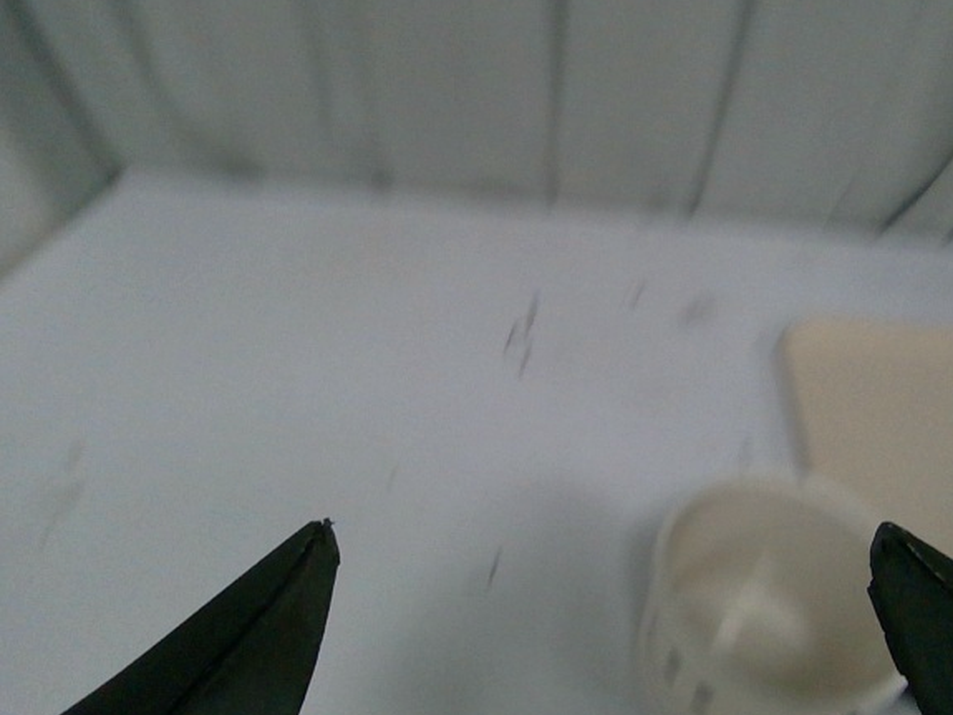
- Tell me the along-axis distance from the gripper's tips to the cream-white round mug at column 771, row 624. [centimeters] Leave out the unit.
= 13
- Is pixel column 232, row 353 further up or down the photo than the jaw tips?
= up
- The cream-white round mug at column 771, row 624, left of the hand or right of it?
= right
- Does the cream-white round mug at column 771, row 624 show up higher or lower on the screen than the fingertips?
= lower
